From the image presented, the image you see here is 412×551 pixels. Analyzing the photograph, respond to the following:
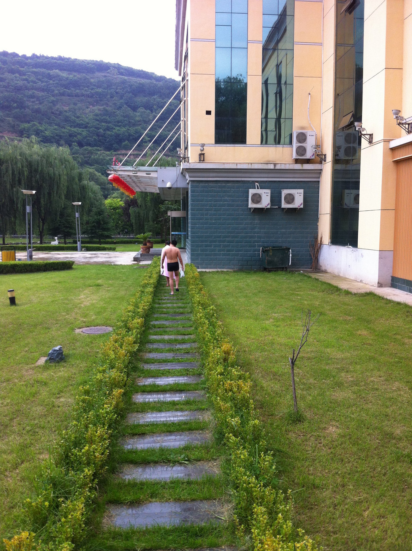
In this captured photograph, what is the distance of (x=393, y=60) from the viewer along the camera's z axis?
1043cm

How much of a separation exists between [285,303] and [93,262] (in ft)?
45.8

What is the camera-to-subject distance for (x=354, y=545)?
2.62 m

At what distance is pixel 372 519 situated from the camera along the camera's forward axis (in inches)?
111

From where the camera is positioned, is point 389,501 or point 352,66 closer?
point 389,501

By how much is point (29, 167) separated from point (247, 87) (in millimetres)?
20777

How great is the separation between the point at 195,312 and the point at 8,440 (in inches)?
178

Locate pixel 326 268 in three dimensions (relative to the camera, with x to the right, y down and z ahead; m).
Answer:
(4.35, -0.24, 14.66)

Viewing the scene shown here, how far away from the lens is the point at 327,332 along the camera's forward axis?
7.21 meters

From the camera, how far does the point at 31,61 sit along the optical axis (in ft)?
259

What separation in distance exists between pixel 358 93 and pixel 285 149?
3412mm

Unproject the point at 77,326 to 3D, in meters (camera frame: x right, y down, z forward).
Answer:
(-2.47, 0.98, 7.84)

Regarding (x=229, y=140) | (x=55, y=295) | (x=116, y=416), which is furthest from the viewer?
(x=229, y=140)

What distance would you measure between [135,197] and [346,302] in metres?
29.7

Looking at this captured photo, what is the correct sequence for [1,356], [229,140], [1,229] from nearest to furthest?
[1,356] < [229,140] < [1,229]

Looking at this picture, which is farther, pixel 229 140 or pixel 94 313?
pixel 229 140

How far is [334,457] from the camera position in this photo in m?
3.53

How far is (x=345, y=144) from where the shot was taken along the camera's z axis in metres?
12.9

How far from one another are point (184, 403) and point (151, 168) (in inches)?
549

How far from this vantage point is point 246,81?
14781 mm

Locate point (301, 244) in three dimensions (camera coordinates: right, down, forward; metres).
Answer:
(3.58, -1.16, 15.35)

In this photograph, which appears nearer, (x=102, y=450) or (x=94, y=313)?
(x=102, y=450)

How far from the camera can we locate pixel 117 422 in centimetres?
410
